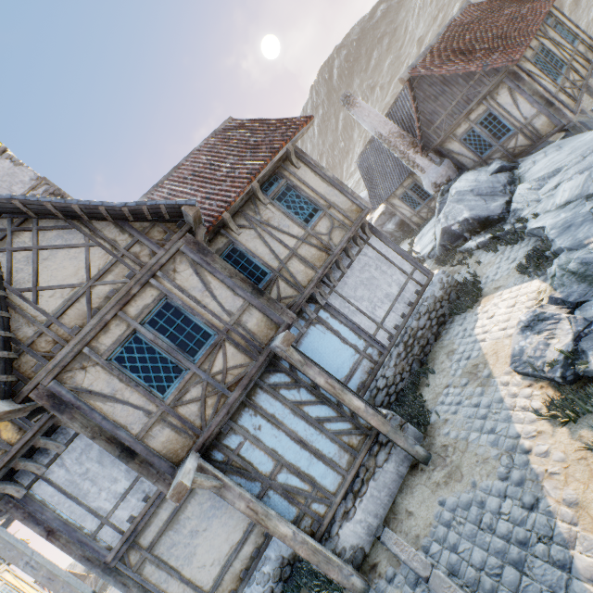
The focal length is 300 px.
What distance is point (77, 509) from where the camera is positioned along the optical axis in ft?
22.1

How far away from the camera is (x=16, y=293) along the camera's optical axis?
18.0 feet

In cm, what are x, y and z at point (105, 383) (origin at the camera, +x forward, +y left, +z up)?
(551, 355, -161)

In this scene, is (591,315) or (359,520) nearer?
(591,315)

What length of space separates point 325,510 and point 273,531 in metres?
1.27

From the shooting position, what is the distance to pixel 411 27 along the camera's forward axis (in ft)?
242

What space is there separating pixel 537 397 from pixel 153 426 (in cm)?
686

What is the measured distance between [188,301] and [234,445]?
10.0 feet

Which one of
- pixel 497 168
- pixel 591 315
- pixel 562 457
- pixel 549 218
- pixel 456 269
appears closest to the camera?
pixel 562 457

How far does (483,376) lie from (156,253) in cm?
749

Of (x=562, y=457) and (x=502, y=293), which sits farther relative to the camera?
(x=502, y=293)

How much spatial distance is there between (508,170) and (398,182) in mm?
6130

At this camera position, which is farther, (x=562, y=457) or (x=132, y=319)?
(x=132, y=319)

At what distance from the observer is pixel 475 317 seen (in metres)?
8.05

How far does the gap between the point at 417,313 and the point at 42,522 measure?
1070 centimetres

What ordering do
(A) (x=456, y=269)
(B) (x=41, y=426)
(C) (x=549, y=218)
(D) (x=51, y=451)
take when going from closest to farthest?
(B) (x=41, y=426) → (D) (x=51, y=451) → (C) (x=549, y=218) → (A) (x=456, y=269)

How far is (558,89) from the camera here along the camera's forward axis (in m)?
11.0

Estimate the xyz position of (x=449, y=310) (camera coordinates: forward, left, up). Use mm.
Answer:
(8945, -4626, -433)

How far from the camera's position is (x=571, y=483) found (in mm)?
3928

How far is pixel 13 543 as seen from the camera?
6445 millimetres

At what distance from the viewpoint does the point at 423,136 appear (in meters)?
13.9

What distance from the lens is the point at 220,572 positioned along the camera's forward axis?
279 inches

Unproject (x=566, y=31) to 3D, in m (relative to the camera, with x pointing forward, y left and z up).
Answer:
(12.62, -11.49, 11.26)
